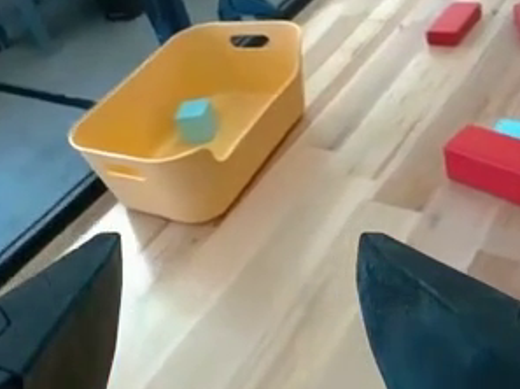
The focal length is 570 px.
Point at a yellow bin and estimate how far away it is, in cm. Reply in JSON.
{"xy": [177, 181], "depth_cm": 42.1}
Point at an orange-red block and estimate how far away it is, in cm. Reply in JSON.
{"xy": [496, 163], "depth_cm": 36.1}
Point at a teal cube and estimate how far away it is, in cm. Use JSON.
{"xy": [196, 121], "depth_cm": 53.4}
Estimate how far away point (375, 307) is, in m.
0.097
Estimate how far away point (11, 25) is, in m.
4.051
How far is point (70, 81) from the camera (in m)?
3.021
